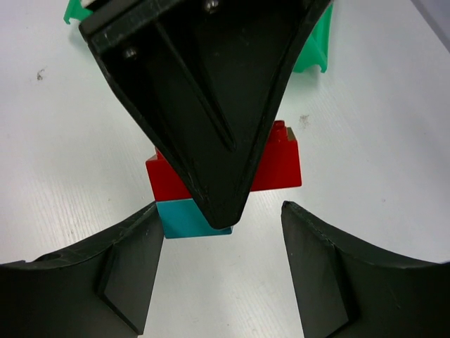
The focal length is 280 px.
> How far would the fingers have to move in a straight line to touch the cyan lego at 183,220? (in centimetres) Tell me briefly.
The distance from the fingertips to the cyan lego at 183,220 is 3.2 centimetres.
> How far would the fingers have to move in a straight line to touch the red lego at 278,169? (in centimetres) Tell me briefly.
The distance from the fingertips to the red lego at 278,169 is 4.8 centimetres.
